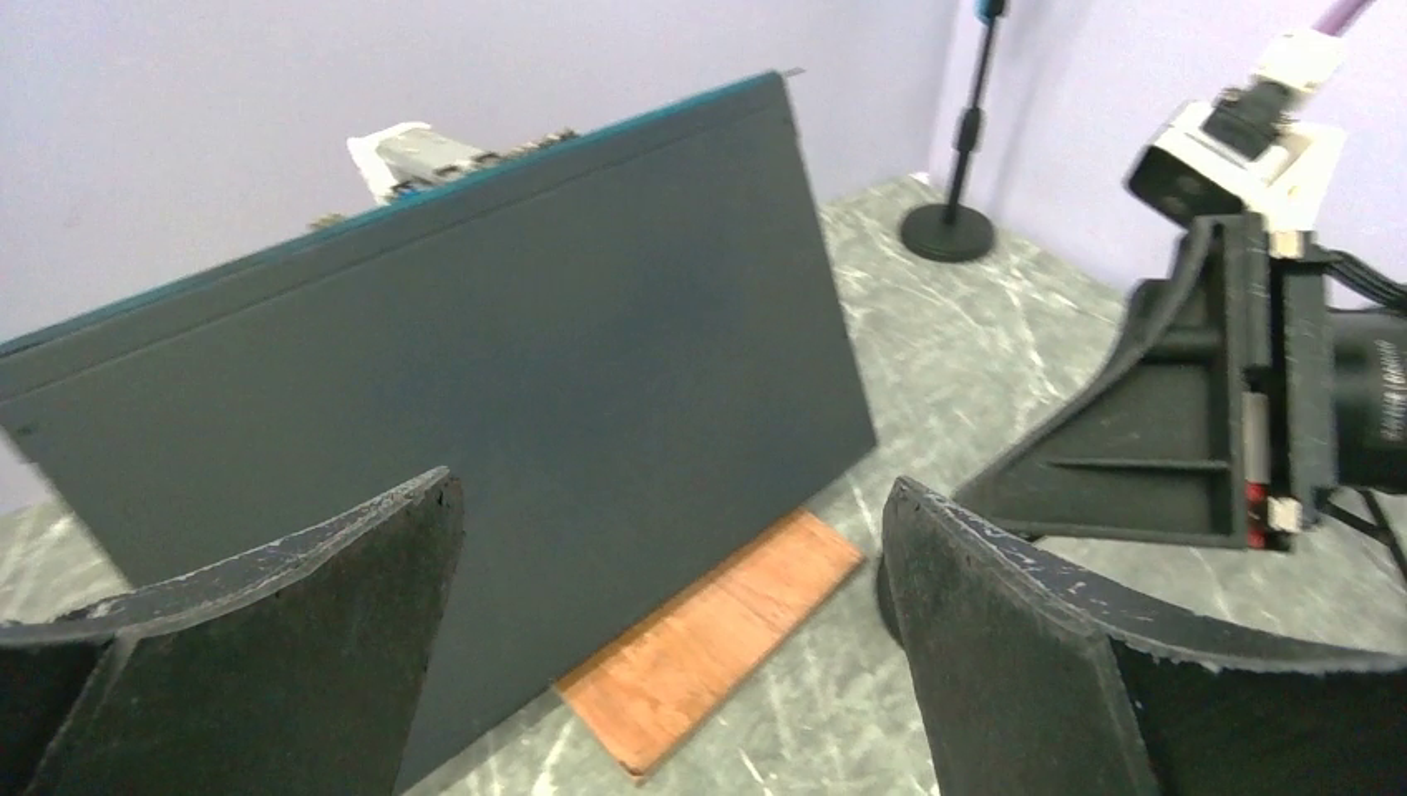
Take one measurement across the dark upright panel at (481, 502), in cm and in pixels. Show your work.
Real size ~ 29.3 cm
Edges: (375, 211), (548, 686)
Size in pixels = sqrt((548 - 375)**2 + (686 - 211)**2) = 506 px
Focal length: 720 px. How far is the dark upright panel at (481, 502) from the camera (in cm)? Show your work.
Depth = focal length * real size / size in pixels = 720 * 29.3 / 506 = 41.7 cm
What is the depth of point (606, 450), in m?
0.438
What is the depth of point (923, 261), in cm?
80.3
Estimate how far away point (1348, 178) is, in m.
0.583
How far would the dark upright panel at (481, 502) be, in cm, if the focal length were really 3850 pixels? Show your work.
Depth = focal length * real size / size in pixels = 3850 * 29.3 / 506 = 222.9 cm
